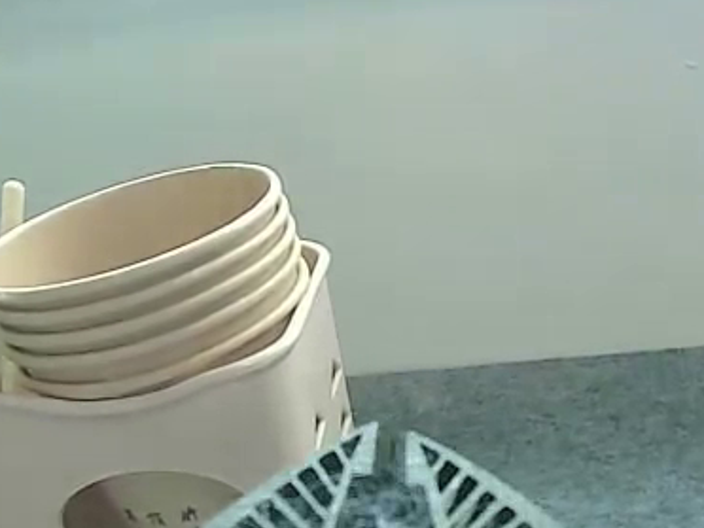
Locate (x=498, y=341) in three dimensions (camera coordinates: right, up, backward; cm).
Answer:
(8.3, -4.4, -47.9)

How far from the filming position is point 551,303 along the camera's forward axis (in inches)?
18.31

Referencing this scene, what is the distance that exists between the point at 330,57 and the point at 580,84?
0.125 meters

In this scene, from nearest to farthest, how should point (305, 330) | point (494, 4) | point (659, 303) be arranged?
1. point (305, 330)
2. point (494, 4)
3. point (659, 303)

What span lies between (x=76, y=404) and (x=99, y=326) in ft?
0.070

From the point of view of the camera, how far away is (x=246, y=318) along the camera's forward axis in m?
0.196

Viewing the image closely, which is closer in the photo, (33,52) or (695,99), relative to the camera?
(695,99)

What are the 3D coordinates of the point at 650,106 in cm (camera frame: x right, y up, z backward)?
(14.8, 7.9, -41.5)

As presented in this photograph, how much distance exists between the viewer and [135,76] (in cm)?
45.4

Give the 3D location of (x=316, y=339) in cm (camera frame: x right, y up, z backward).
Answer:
(-0.9, -1.9, -21.4)

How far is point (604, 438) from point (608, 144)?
14.8 centimetres

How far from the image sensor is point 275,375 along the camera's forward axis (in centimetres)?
19.4

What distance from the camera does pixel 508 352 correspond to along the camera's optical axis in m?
0.480

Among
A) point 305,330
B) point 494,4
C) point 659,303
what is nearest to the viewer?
point 305,330

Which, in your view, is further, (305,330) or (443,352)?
(443,352)

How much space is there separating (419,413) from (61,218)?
25.5 centimetres

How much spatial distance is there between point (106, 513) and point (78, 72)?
299 mm

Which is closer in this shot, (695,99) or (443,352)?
(695,99)

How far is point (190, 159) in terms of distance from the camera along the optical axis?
0.467m

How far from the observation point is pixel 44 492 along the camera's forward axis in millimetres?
208

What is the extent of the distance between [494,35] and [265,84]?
0.118 m

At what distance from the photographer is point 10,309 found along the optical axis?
0.187 meters

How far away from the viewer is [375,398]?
47.4 centimetres
